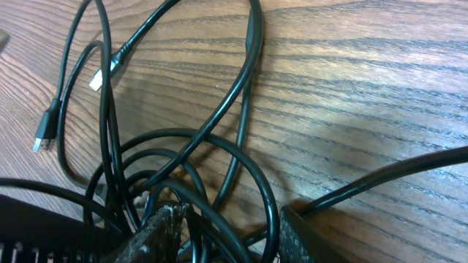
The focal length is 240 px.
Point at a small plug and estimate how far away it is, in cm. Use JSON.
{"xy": [46, 132], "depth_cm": 21.1}
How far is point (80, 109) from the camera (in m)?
0.206
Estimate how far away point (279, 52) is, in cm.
12.7
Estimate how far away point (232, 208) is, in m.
0.124
